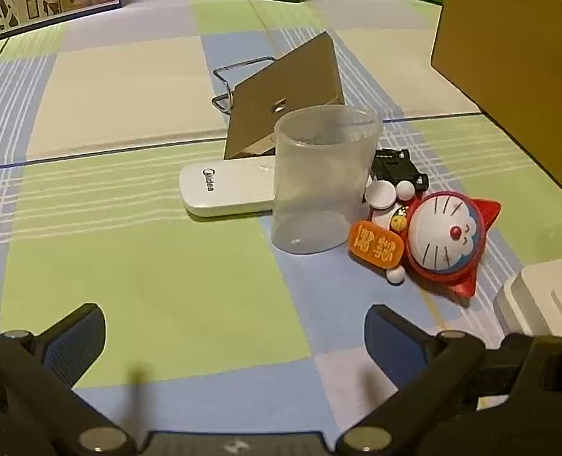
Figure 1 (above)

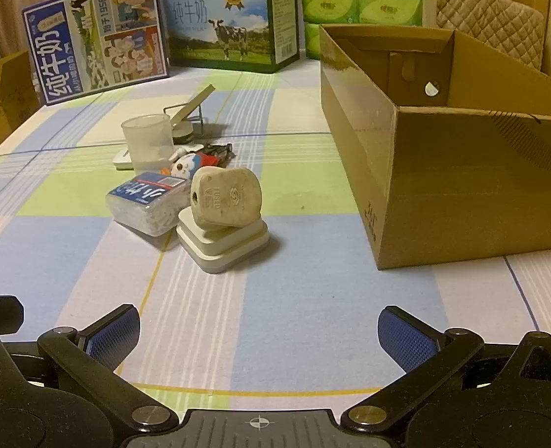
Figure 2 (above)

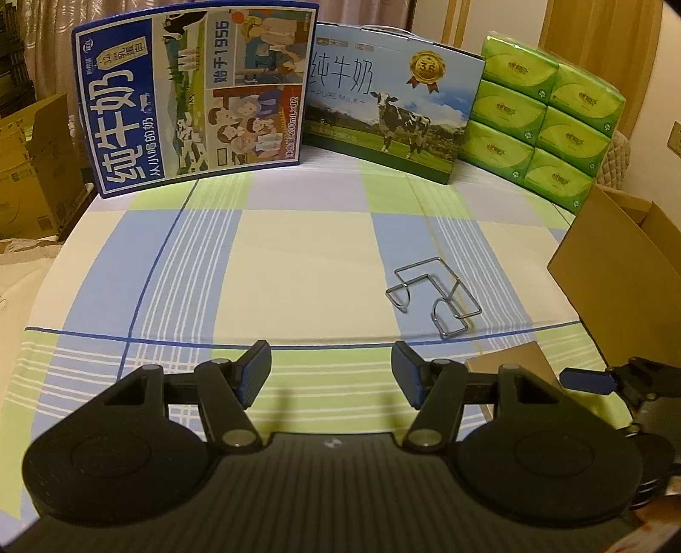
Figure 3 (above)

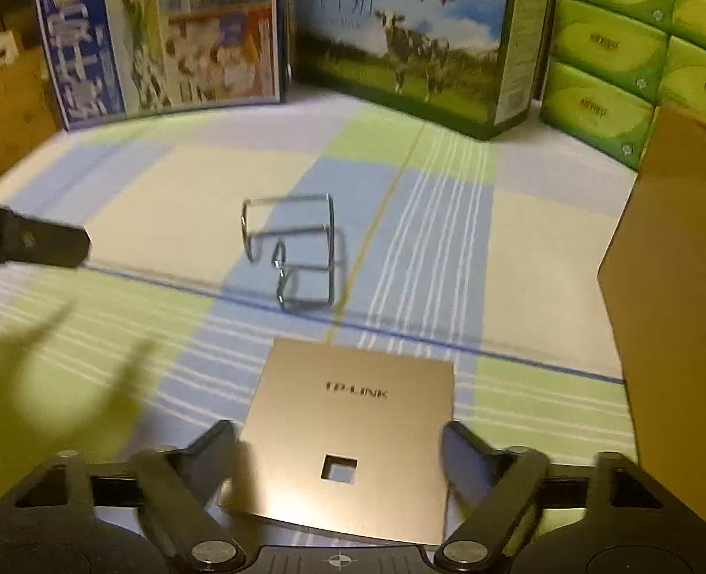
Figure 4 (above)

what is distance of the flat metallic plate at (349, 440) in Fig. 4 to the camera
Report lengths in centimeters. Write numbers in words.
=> thirteen centimetres
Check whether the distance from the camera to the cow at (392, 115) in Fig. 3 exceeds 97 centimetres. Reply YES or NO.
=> NO
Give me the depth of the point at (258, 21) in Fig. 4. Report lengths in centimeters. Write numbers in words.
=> thirty-seven centimetres
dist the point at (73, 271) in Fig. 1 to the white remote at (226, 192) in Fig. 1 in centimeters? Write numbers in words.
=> nine centimetres
